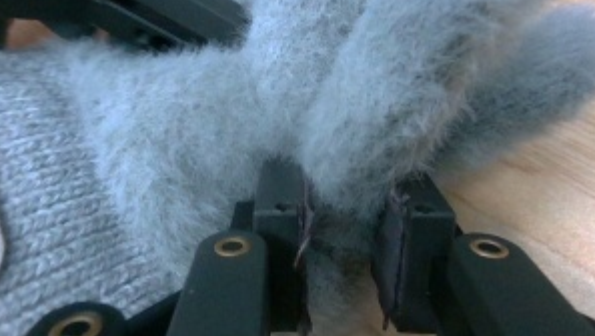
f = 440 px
Q1. Please report the distance between the lens and the surface at (69, 151).
A1. I'd say 0.098 meters.

Q2. 0.04 meters: is the surface at (417, 211) farther than that from the camera? True or false?
A2. True.

Q3. Tell me the distance from the camera to the surface at (299, 187).
A3. It's 0.080 meters away.

Q4. Can you tell how far the surface at (255, 229) is from the camera?
A4. About 0.073 meters from the camera.

Q5. is the surface at (225, 147) further away than 0.062 meters from cam
True or false?
A5. True.

